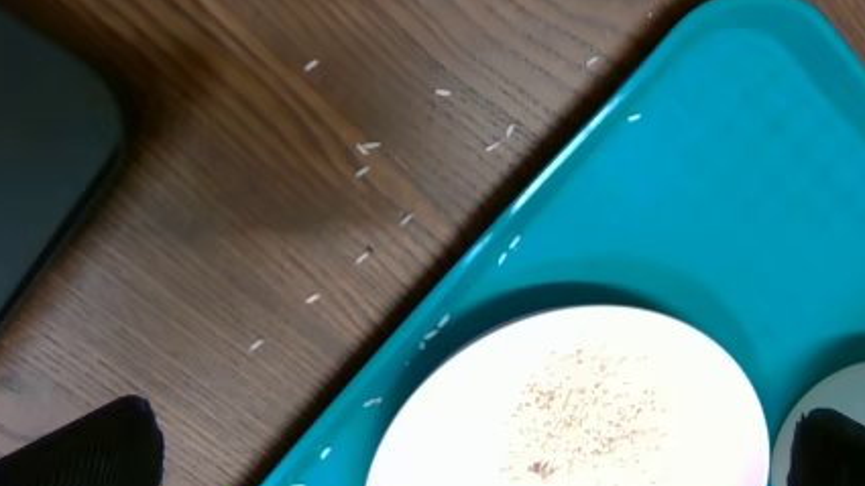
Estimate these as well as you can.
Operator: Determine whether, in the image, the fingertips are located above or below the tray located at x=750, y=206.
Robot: below
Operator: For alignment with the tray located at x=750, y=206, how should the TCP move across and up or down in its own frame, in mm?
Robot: right by 122mm, down by 60mm
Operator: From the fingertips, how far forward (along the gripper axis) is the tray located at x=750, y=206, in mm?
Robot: 195mm
